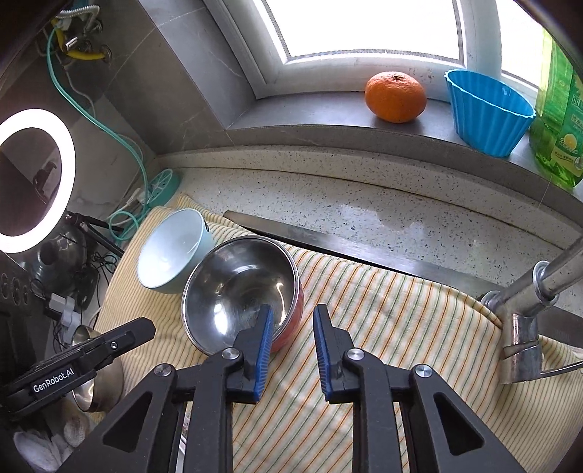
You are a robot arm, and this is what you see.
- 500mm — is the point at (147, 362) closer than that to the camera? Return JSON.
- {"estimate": true}
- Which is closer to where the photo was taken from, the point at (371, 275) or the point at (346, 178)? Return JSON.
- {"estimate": "point at (371, 275)"}
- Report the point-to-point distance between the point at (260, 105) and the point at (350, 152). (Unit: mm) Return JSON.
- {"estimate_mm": 212}
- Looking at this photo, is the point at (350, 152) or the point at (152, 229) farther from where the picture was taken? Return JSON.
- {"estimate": "point at (152, 229)"}
